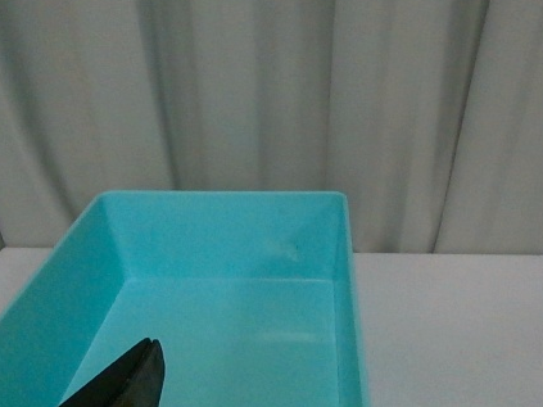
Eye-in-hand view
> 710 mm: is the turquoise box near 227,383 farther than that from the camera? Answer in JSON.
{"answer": false}
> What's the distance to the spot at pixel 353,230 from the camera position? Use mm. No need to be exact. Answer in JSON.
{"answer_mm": 578}
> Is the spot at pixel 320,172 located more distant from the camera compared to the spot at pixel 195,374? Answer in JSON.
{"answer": true}
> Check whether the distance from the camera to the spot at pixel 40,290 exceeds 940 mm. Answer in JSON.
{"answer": false}
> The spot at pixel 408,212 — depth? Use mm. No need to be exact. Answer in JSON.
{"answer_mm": 554}
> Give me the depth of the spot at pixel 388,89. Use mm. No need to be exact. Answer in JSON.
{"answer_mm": 485}
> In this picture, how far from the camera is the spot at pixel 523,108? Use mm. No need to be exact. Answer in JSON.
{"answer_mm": 471}
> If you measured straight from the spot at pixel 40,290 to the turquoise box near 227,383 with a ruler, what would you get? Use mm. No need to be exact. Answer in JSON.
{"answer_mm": 165}
